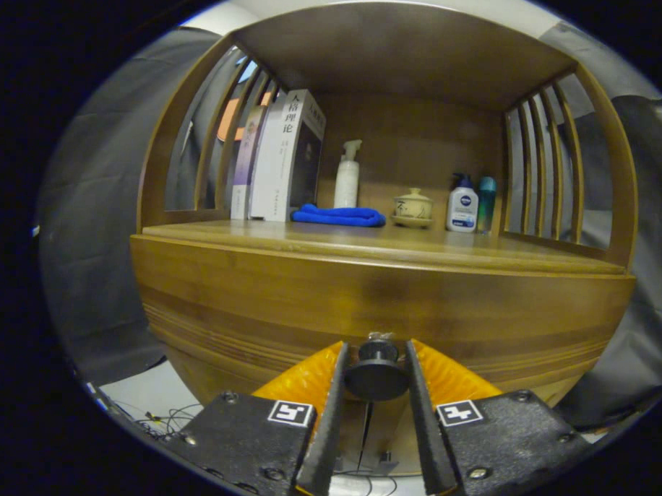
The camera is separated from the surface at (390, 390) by 0.100 m.
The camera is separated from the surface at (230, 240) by 0.152 m.
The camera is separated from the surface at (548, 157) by 0.244 m.
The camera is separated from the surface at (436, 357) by 0.102 m.
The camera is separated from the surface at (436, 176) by 0.476 m.
